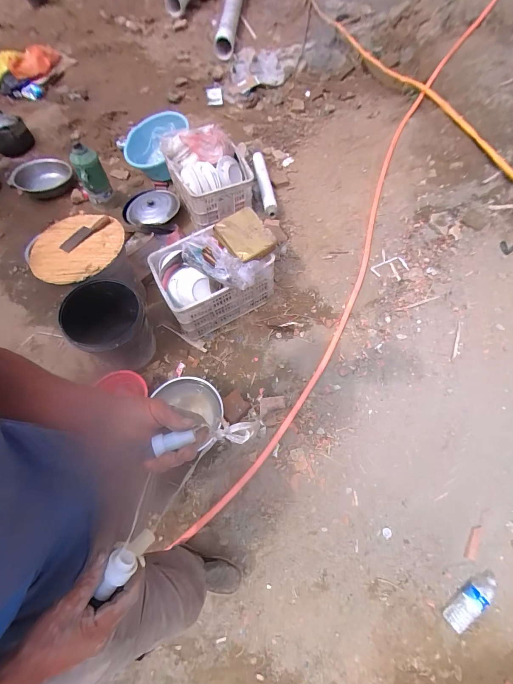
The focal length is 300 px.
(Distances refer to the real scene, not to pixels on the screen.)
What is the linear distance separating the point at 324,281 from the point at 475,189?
0.975 meters

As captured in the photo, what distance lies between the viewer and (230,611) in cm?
103.4

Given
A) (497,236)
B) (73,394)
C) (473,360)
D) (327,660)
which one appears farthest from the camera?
(497,236)

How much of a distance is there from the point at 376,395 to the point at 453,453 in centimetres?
35.9

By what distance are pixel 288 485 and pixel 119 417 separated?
3.243 ft

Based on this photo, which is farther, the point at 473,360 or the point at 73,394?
the point at 473,360

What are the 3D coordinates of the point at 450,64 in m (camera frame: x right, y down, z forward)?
(1.230, -1.754, 1.916)

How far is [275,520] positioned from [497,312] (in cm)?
134.9

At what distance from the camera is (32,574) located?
1.296 feet

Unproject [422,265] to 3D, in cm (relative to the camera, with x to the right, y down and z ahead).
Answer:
(85.9, -39.6, 156.4)

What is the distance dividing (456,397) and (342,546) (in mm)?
779

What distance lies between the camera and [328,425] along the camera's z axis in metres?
1.305

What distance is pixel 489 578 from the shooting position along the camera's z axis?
102.5 centimetres

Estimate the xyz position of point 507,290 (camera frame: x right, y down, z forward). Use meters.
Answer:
(1.174, -0.241, 1.415)

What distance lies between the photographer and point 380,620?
101.9 cm

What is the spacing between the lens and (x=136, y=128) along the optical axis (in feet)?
6.760

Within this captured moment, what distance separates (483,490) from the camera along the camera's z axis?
3.777ft

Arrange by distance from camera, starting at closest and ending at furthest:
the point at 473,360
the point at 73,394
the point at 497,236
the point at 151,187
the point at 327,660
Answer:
the point at 73,394, the point at 327,660, the point at 473,360, the point at 497,236, the point at 151,187

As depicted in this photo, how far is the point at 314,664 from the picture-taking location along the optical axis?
976mm

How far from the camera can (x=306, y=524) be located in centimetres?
115.0

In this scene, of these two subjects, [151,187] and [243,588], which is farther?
[151,187]

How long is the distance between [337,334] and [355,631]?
43.34 inches

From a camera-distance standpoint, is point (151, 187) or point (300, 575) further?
point (151, 187)
